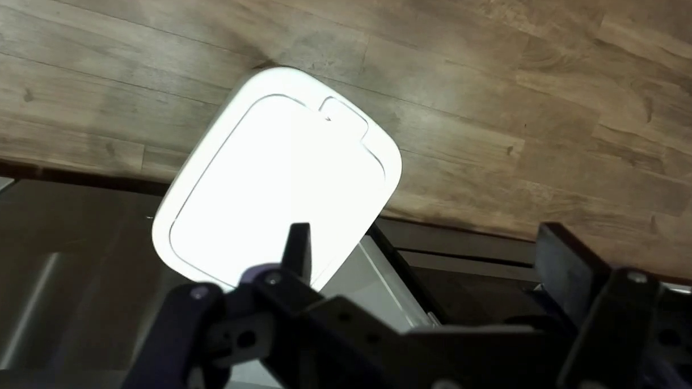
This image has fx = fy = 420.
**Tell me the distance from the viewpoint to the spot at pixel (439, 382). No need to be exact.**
7 cm

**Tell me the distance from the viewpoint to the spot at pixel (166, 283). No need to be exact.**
82 cm

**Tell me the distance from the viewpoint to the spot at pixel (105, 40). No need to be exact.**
105 cm

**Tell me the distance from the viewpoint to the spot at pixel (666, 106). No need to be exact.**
156 cm

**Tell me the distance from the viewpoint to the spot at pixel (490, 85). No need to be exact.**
135 cm

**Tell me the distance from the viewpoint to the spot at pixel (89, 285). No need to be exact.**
75 cm

